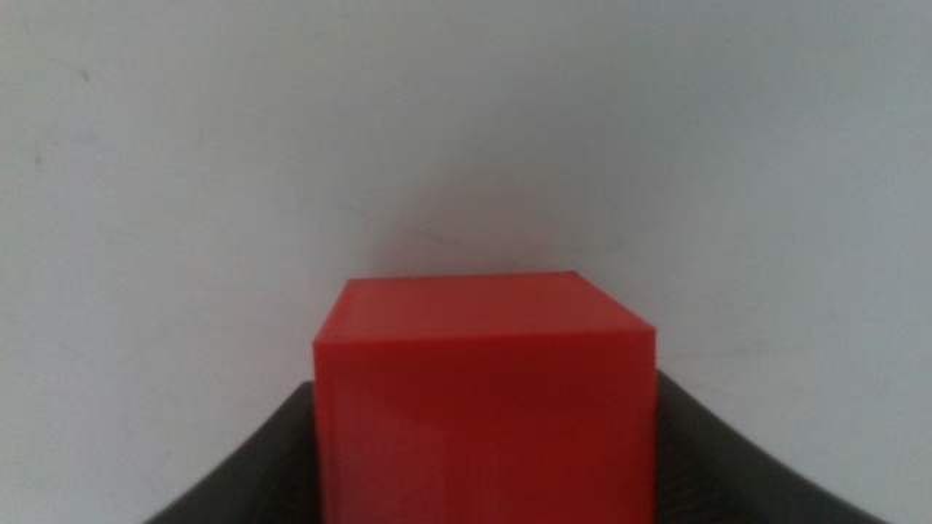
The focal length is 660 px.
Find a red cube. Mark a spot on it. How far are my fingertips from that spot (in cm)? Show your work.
Where the fingertips would meet: pixel (493, 423), depth ≈ 11.9 cm
Red cube: pixel (487, 379), depth ≈ 9.5 cm
Forward = object depth − fingertip depth = 9.5 − 11.9 = -2.4 cm
Right of the fingertips ≈ -0.2 cm
Down from the fingertips ≈ -1.2 cm
Distance = √(forward² + right² + down²) = √((-2.4)² + (-0.2)² + (-1.2)²) = 2.7 cm
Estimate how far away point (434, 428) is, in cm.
9.5
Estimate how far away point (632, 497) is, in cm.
10.2
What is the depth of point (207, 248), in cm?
14.0
